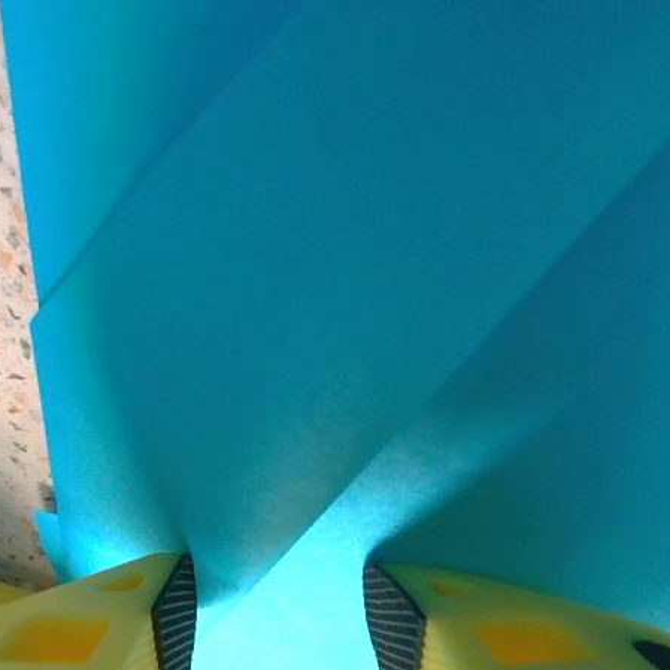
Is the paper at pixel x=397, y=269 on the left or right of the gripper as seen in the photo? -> right
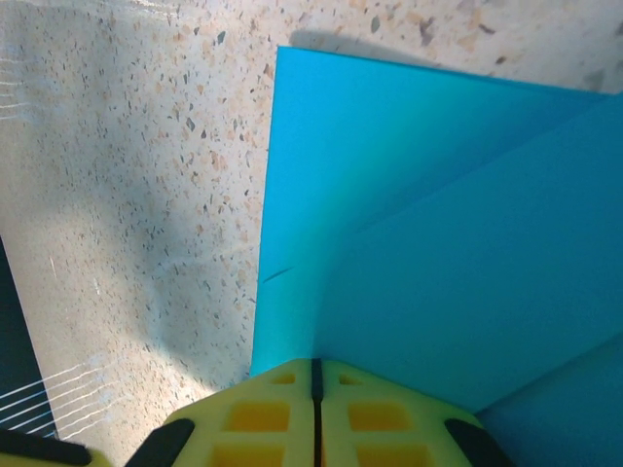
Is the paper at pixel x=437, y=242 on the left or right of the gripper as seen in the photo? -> right
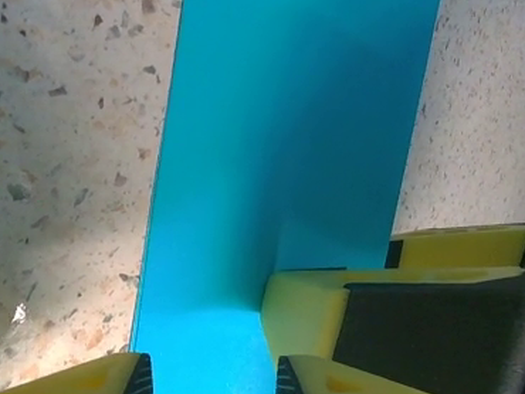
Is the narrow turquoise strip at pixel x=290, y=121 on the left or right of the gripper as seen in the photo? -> right
